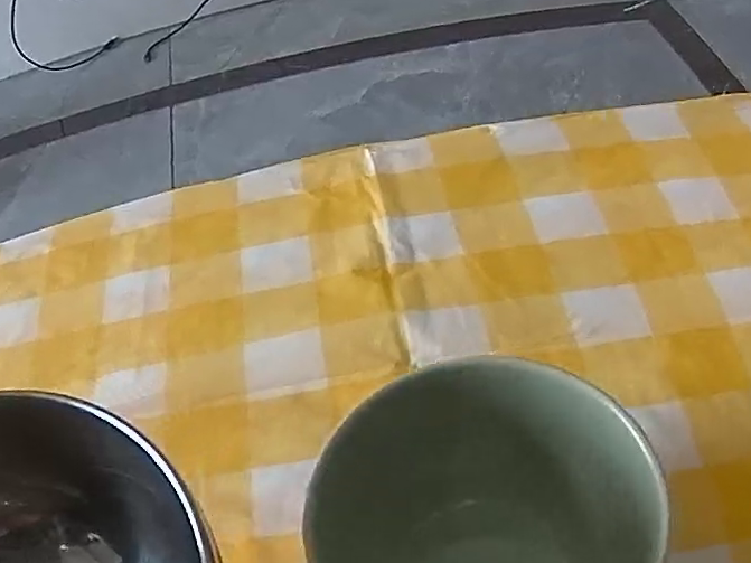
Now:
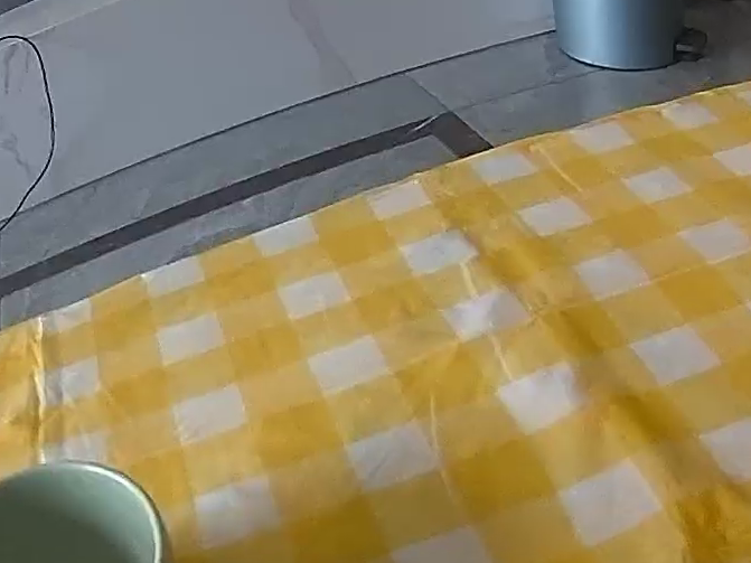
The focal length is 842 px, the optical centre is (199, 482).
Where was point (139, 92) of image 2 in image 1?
out of view
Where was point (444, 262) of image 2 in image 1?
out of view
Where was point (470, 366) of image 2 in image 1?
out of view
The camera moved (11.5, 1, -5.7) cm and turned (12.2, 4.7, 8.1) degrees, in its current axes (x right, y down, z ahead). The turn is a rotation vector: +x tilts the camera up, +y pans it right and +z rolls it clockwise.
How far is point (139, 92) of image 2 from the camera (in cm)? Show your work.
Match in image 1: out of view, so can't triangulate
Depth ≈ 127.0 cm
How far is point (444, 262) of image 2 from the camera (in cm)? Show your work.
Match in image 1: out of view, so can't triangulate
Depth ≈ 36.8 cm
